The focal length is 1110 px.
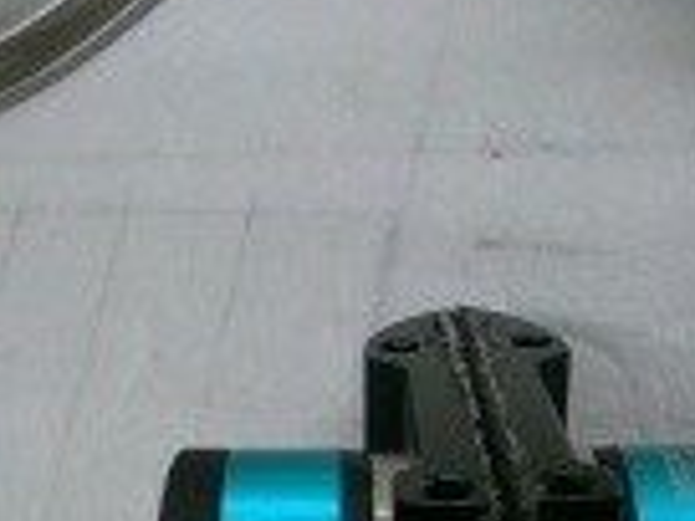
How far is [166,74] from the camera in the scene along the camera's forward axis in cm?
14.8

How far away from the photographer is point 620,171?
0.368ft

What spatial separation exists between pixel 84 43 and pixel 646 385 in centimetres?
9.2

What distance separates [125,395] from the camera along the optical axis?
5.19 inches

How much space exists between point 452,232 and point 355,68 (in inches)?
1.03

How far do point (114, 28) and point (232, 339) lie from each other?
5.2cm

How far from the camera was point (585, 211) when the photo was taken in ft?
0.369

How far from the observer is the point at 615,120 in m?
0.115

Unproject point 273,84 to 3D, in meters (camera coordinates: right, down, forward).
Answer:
(-0.009, -0.021, 0.138)

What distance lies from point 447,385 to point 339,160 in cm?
4.8

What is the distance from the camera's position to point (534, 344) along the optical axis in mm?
107

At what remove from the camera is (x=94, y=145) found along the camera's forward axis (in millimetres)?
150

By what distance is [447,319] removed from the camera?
11.1 centimetres

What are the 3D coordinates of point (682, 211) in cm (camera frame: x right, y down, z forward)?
(3.2, -0.4, 10.8)

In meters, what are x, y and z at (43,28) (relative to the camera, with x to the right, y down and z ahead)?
(-0.042, -0.032, 0.158)

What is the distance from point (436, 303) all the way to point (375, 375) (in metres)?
0.023

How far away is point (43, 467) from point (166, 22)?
6.1 cm

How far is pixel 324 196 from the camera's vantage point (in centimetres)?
12.9
